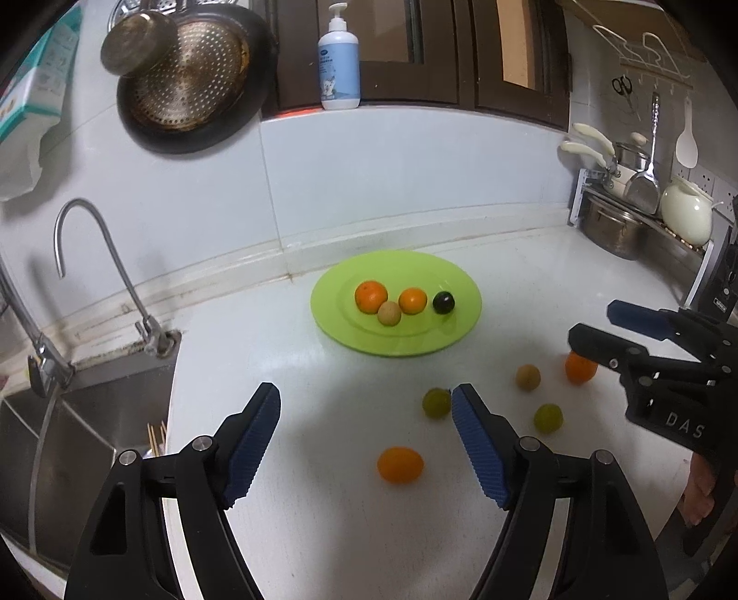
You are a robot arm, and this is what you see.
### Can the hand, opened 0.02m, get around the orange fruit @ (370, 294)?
no

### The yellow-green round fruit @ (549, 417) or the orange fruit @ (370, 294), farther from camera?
orange fruit

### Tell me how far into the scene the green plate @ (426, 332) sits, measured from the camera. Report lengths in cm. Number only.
32.3

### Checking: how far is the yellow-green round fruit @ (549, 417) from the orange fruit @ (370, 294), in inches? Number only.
9.5

